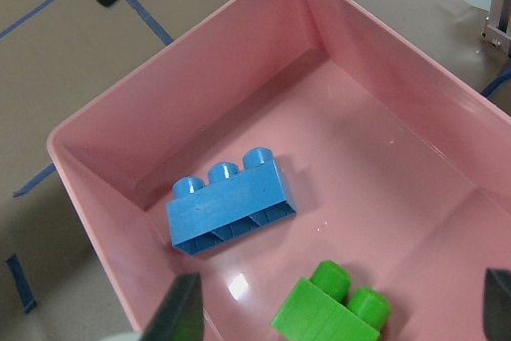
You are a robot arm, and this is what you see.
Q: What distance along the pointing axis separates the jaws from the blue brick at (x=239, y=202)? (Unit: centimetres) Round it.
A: Approximately 20 centimetres
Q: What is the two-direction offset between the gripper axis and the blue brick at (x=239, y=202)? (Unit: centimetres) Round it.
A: 6 centimetres left, then 3 centimetres down
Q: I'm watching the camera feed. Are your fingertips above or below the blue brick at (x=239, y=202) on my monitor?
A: Below
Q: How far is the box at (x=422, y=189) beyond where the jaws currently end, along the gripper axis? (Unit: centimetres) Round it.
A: Approximately 20 centimetres
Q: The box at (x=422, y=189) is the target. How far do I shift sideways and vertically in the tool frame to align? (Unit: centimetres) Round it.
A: 8 centimetres right, then 2 centimetres down
